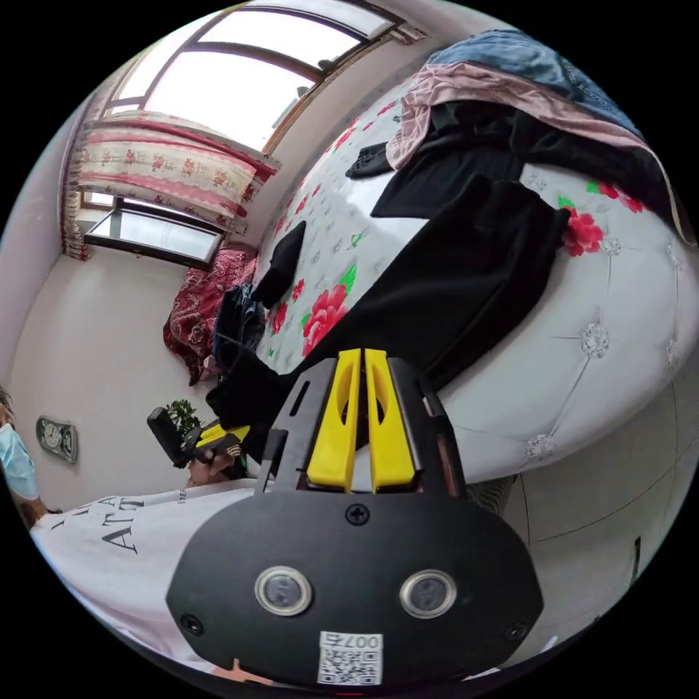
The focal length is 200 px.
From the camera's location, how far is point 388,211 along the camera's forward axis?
14.22 inches

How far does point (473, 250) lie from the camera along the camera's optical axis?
0.194 m

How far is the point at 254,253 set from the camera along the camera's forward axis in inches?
66.20

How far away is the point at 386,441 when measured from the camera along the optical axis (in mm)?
69

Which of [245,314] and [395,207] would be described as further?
[245,314]

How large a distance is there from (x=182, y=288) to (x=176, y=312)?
248 millimetres

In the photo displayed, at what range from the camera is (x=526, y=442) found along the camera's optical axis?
13.8cm

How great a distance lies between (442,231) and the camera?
0.711ft

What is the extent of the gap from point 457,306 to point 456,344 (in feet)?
0.143

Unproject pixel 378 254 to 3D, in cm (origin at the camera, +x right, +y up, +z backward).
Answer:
(5.3, 19.8, -36.1)

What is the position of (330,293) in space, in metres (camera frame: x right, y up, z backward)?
(-0.049, 0.152, -0.471)

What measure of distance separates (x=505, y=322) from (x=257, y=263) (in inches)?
74.28

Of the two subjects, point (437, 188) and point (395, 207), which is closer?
point (437, 188)

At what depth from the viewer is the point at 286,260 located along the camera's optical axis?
68.8 cm

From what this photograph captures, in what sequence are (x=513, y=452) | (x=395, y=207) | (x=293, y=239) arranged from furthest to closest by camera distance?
(x=293, y=239) > (x=395, y=207) > (x=513, y=452)

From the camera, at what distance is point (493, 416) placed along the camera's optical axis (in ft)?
0.563

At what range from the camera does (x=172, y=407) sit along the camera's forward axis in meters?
0.915

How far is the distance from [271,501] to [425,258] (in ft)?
0.968

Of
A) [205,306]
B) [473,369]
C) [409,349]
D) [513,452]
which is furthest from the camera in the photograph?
[205,306]

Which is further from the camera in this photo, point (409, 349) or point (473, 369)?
point (409, 349)

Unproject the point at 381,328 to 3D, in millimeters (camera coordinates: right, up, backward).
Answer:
(46, 44, -295)

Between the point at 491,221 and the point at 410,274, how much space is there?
0.132 m

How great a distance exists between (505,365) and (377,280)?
0.231 meters
